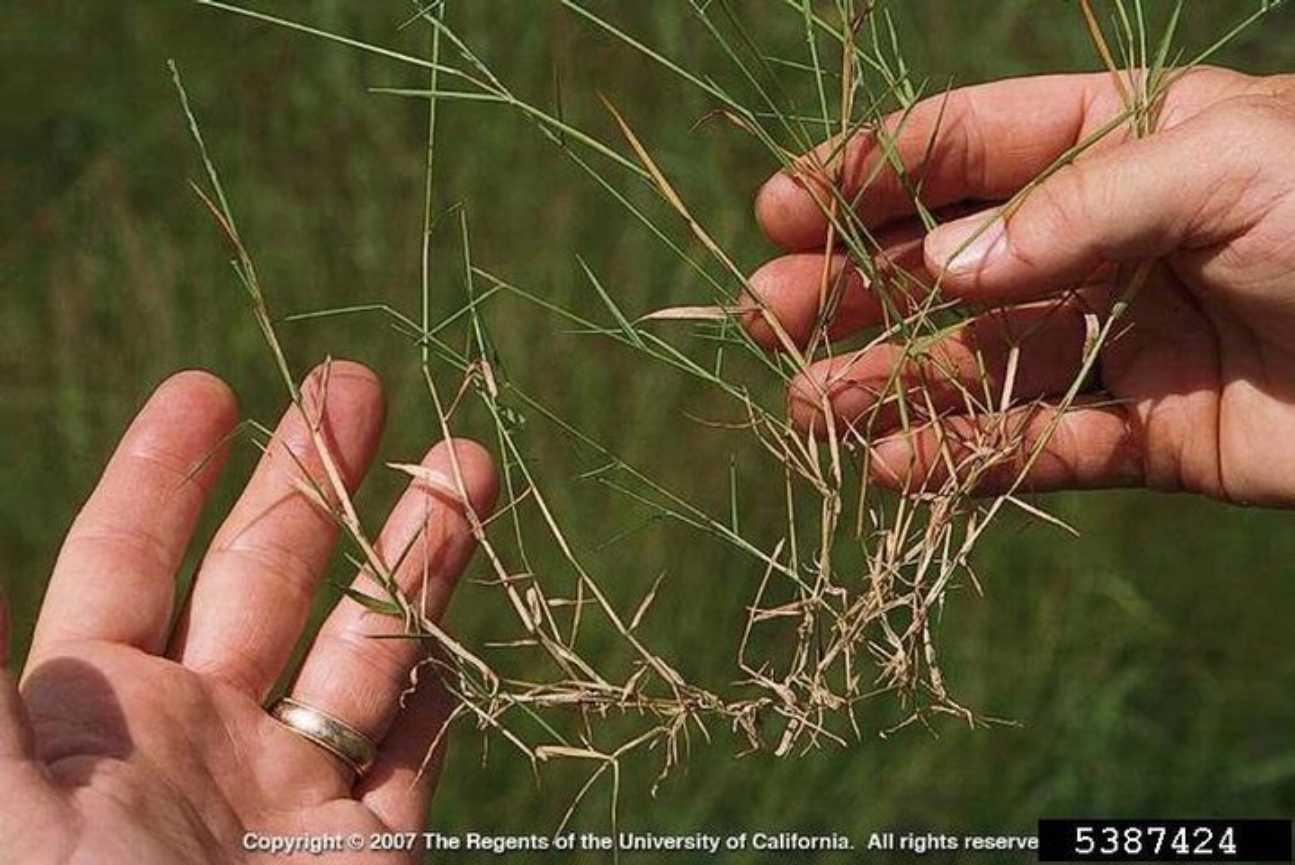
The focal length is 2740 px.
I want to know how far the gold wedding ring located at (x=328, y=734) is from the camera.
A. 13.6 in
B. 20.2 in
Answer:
B
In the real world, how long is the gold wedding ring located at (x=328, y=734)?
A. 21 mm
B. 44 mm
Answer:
A
